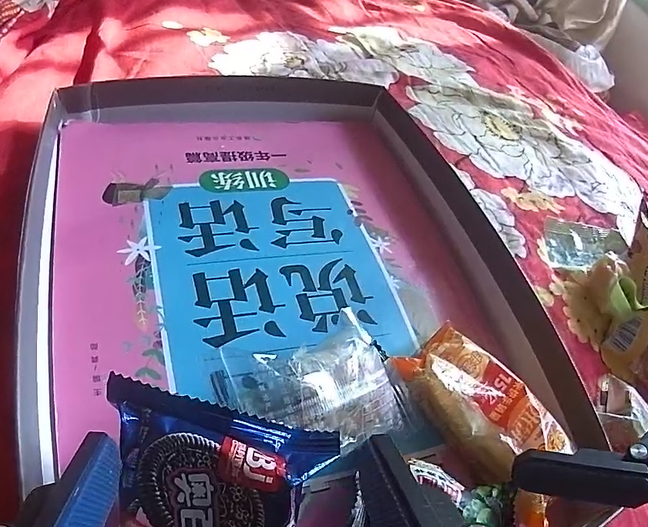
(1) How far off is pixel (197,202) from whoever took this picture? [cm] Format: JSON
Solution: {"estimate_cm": 24.6}
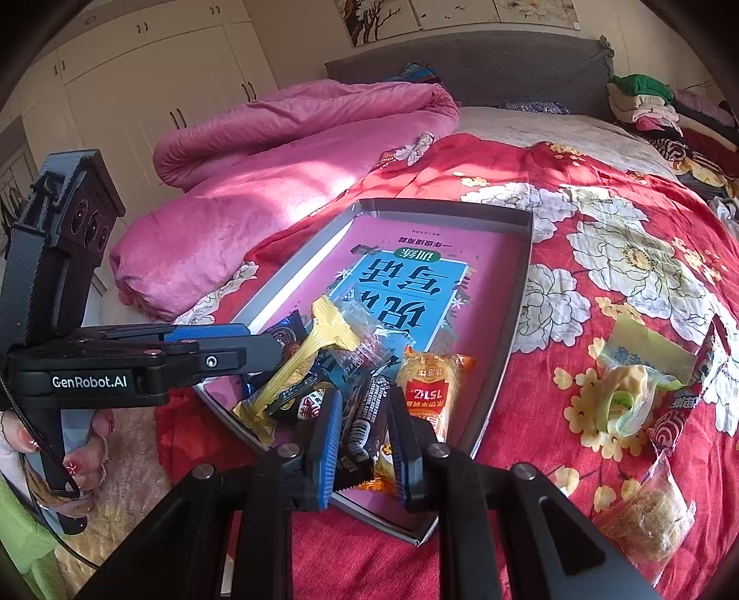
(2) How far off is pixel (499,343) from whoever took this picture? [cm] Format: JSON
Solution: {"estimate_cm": 18.7}
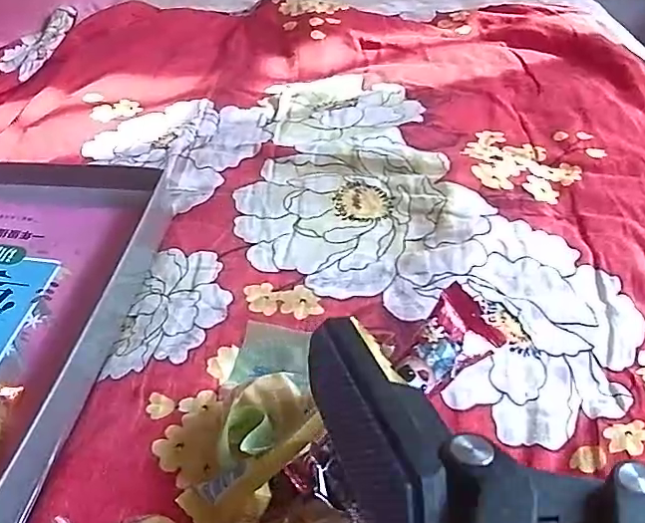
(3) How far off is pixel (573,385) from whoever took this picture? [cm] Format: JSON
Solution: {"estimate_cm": 29.3}
